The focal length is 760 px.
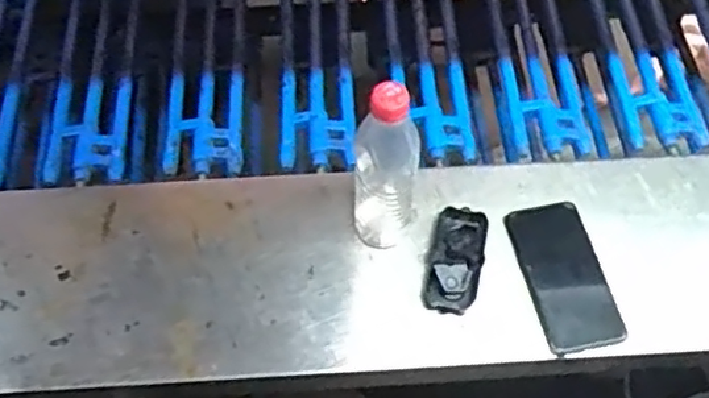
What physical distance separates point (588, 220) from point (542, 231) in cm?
5.3

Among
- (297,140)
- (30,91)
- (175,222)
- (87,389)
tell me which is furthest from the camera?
(30,91)

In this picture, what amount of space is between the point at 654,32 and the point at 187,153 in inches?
27.49

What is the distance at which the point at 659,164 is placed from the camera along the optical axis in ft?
2.823

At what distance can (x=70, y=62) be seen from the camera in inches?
37.41

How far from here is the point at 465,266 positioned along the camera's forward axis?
77.8 cm

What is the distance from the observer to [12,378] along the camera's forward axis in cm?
73.1

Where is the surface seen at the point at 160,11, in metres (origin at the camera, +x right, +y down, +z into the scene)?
(-0.331, -0.320, 1.297)

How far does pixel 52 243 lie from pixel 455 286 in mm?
425

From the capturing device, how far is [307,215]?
2.710ft

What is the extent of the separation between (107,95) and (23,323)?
29.0 centimetres

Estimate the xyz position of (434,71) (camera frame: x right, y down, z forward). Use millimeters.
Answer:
(103, -164, 980)

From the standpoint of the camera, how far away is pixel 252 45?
128.7 centimetres

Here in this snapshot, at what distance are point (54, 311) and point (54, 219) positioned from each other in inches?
4.18

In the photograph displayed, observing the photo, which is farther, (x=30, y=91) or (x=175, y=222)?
(x=30, y=91)

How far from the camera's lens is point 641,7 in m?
1.116

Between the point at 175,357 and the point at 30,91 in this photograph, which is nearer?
the point at 175,357

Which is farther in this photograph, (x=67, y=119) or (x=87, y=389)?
(x=67, y=119)

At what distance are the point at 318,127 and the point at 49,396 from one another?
42.1 cm

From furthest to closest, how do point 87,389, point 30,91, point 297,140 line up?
point 30,91 → point 297,140 → point 87,389

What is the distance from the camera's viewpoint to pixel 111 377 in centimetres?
73.5

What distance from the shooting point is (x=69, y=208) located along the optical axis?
0.826 metres

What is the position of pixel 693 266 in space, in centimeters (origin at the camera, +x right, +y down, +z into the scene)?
(35.6, 7.1, 80.0)
